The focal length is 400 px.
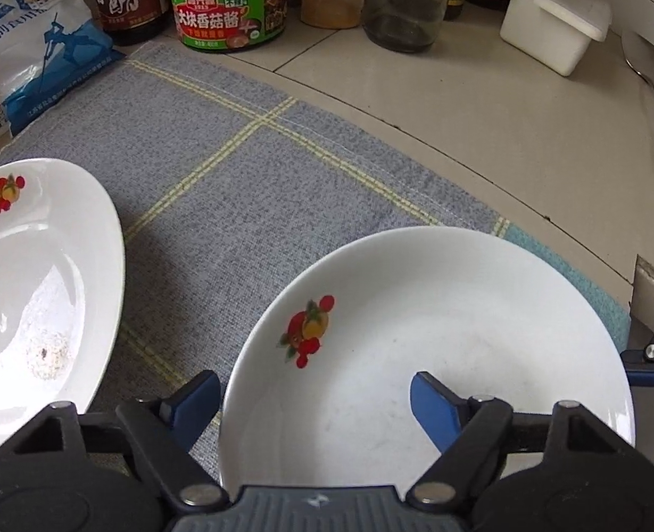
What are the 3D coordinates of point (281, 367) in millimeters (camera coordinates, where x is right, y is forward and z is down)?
(-17, 148, 39)

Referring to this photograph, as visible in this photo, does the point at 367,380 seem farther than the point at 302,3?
No

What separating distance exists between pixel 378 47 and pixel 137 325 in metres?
0.282

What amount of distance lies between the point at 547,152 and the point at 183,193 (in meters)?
0.254

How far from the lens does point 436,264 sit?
169mm

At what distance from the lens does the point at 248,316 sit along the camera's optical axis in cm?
17.6

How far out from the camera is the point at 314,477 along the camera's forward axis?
142mm

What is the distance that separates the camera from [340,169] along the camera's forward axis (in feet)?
0.728

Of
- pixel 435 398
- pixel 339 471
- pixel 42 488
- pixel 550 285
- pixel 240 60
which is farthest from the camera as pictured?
pixel 240 60

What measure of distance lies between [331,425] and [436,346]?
0.058 meters

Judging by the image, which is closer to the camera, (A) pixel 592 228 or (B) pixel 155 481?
(B) pixel 155 481

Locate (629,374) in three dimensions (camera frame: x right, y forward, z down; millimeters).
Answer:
(144, 143, 49)

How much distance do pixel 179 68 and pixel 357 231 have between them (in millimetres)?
196

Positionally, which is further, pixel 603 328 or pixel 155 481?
pixel 603 328

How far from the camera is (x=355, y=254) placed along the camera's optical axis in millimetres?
161

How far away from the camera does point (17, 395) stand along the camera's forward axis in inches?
5.51

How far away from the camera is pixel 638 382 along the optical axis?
14.2cm

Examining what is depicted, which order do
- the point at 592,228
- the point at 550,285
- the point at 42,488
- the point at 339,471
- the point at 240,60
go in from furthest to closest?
the point at 240,60 → the point at 592,228 → the point at 550,285 → the point at 339,471 → the point at 42,488

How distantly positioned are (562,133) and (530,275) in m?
0.186

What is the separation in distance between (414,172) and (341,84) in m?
0.095

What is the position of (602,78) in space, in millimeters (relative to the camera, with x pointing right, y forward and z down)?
(325, 345, -225)

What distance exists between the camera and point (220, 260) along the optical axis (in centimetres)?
18.8

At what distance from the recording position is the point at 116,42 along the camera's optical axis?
282 millimetres
